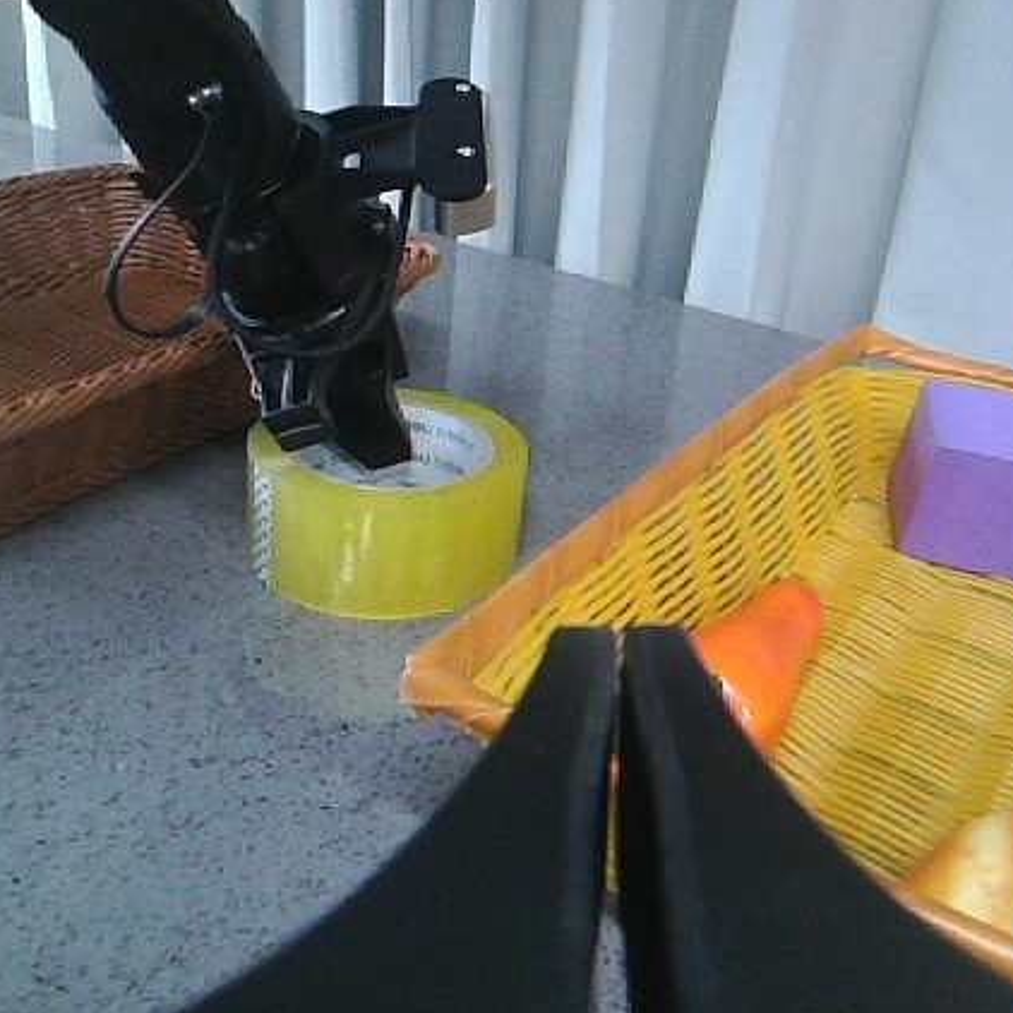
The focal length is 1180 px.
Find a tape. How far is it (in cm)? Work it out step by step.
Position in the image: (385, 526)
Edge pixels: (248, 504), (524, 504)
Size in pixels = 524 - 248 = 276 px
True size ~ 10.6 cm
Depth = focal length * true size / size in pixels = 1180 * 10.6 / 276 = 45.3 cm
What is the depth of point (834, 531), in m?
0.530
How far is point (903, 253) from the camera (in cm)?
76.2
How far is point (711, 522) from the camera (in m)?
0.440
